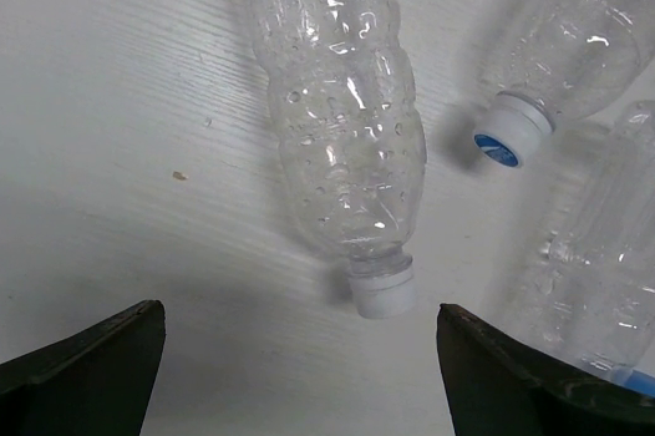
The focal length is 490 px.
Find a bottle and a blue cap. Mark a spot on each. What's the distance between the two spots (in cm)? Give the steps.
Bottle: pixel (326, 11), depth: about 18.4 cm
Blue cap: pixel (653, 384), depth: about 27.6 cm
Gap in the image plane: about 25.1 cm
Depth gap = 27.6 - 18.4 = 9.2 cm
Straight-line distance = sqrt(gap in the image plane^2 + depth gap^2) = sqrt(25.1^2 + 9.2^2) = 26.7 cm
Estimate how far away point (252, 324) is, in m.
0.259
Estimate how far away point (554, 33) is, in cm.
22.2
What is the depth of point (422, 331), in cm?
28.1
